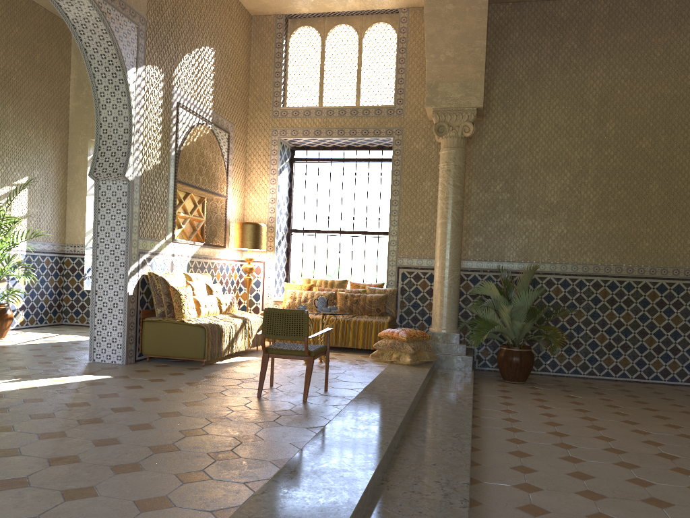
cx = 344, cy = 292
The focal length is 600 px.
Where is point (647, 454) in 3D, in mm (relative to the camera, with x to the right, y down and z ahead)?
(3760, 2016, 7406)

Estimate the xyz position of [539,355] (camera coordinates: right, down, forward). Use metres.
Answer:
(4.38, 1.41, 13.44)

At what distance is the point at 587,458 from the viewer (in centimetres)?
714

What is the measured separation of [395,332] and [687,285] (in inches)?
255

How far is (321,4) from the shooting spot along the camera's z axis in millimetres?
13953

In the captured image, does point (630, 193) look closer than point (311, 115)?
Yes

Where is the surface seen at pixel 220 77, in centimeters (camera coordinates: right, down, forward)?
(-275, -476, 1321)

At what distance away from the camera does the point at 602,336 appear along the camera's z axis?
43.1 feet

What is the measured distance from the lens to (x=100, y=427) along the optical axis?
20.3 ft

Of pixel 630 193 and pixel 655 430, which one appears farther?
pixel 630 193

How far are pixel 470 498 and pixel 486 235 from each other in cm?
887

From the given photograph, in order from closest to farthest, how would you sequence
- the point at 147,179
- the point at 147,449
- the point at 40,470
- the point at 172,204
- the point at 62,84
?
the point at 40,470 < the point at 147,449 < the point at 147,179 < the point at 172,204 < the point at 62,84

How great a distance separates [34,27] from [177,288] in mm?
8894

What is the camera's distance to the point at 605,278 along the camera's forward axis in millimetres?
13107

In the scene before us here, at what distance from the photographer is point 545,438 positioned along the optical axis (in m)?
7.96

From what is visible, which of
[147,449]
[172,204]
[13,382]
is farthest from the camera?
[172,204]

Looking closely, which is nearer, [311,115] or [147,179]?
[147,179]

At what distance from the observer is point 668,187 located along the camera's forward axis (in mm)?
12799

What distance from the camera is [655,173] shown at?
1285 cm

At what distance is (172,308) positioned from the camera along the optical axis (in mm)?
10554

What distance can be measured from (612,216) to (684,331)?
2881 mm

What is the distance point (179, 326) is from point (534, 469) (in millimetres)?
6293

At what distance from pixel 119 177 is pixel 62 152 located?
279 inches
